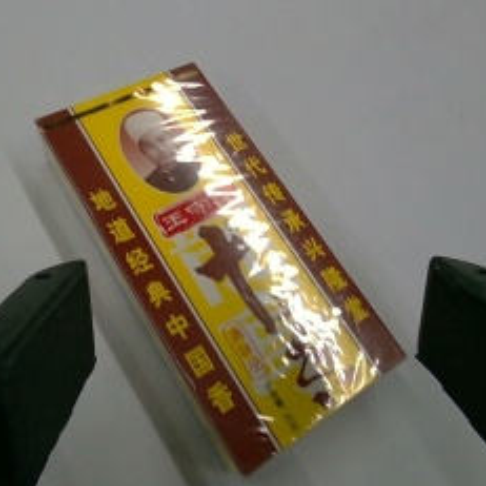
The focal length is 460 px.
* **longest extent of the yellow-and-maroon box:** 0.117 metres
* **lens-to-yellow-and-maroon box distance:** 0.127 metres
